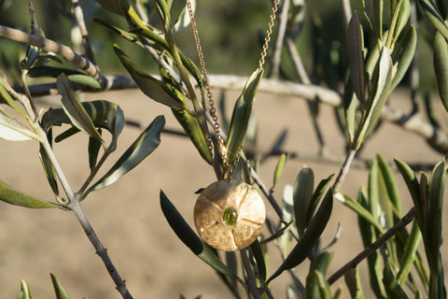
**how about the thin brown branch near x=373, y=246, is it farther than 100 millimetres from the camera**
yes

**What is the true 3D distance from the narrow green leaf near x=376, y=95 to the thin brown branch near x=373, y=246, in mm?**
Looks like 47 millimetres.

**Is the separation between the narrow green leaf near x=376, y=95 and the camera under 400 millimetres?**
yes

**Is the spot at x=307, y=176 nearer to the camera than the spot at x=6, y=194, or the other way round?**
Should be the spot at x=6, y=194.

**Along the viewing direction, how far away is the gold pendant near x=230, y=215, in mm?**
Maybe 224 millimetres.

